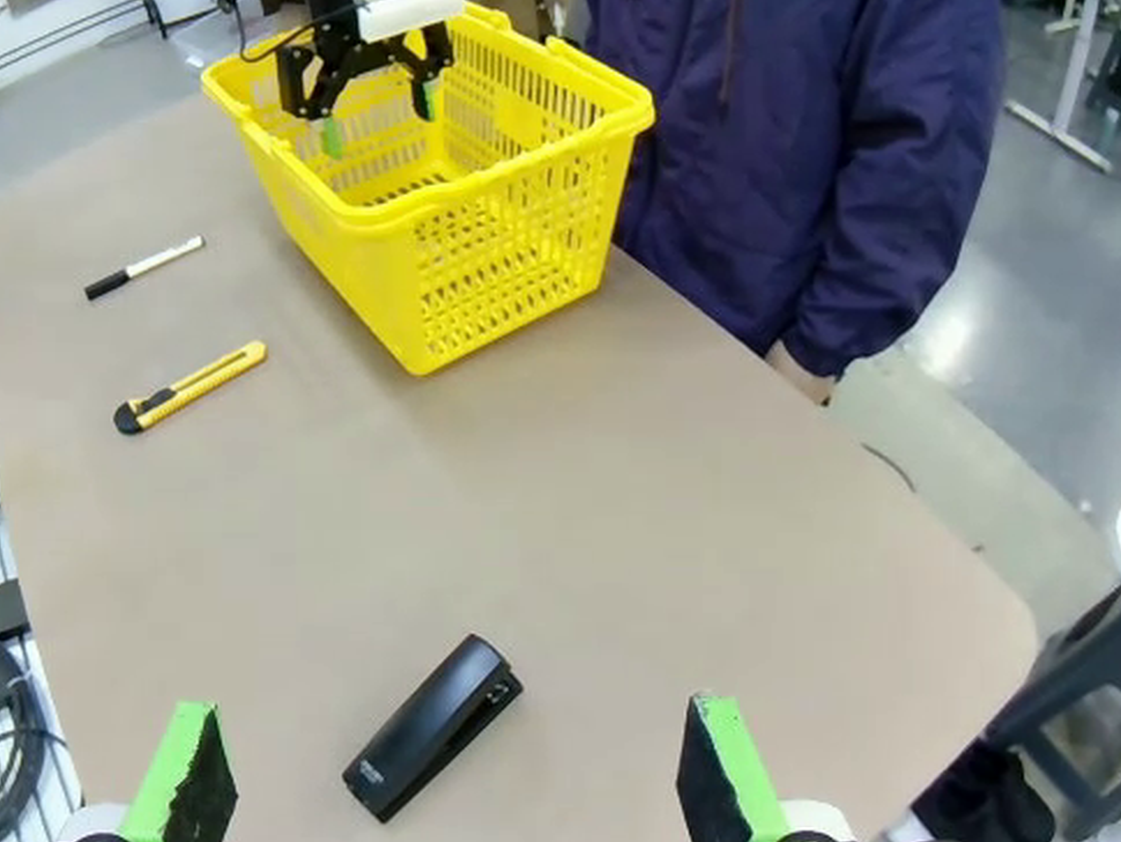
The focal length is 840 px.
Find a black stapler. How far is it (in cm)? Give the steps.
Location: (461, 697)
Endpoints: (359, 799), (499, 658)
Size in pixels = √((499 - 359)² + (799 - 658)²) = 199 px
Actual size ≈ 11.2 cm
Depth = focal length · actual size / size in pixels = 840 · 11.2 / 199 = 47.3 cm
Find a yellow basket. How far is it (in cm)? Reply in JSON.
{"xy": [456, 227], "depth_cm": 55.5}
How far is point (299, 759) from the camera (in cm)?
48.6
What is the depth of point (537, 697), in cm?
49.4
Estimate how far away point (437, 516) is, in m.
0.588
